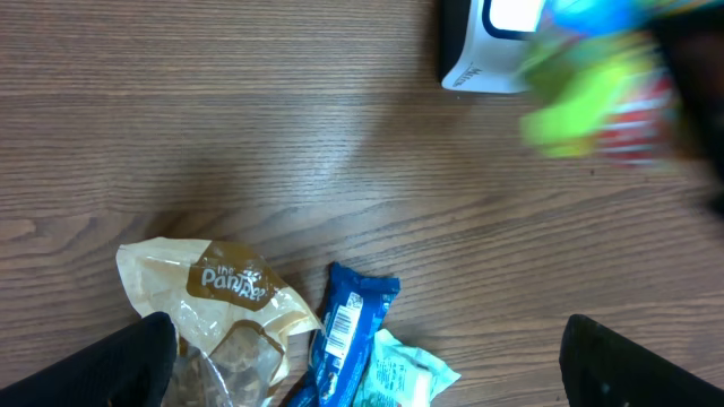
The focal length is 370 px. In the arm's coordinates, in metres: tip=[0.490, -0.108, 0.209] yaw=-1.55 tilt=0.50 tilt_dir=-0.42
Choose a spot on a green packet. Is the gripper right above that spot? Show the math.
Green packet: pixel (408, 377)
Where the gripper would land: (303, 243)
Error right in the image ~ 0.078 m
Error up in the image ~ -0.101 m
Image right, in the arm's axes = (cos(yaw), sin(yaw)) = (cos(-1.55), sin(-1.55)) = (0.021, -1.000)
Image up, in the arm's axes = (-sin(yaw), cos(yaw)) = (1.000, 0.021)
Move = error right * image right + error up * image up = 0.078 * (0.021, -1.000) + (-0.101) * (1.000, 0.021) = (-0.099, -0.080) m
Goal = tip + move = (0.490, -0.108) + (-0.099, -0.080) = (0.391, -0.188) m
Length of the move = sqrt((-0.099)**2 + (-0.080)**2) = 0.127 m
Lined up (within 0.02 m)? 0.127 >= 0.02, so no
